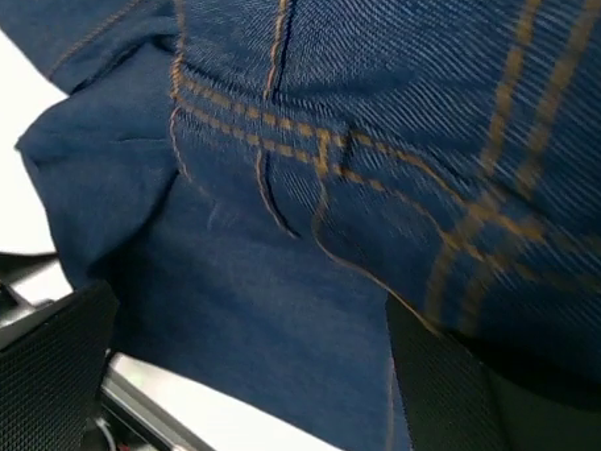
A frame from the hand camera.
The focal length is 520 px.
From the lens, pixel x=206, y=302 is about 0.332m away.
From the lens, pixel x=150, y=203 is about 0.305m away.
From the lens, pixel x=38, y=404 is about 0.099m away.
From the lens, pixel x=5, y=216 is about 0.475m away.
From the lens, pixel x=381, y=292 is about 0.243m away.
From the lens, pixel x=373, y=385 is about 0.277m away.
